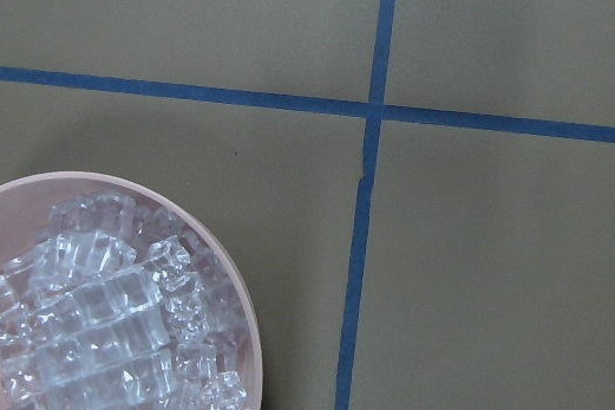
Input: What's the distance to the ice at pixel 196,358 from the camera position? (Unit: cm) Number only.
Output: 31
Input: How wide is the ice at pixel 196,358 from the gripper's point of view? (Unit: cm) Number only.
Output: 2
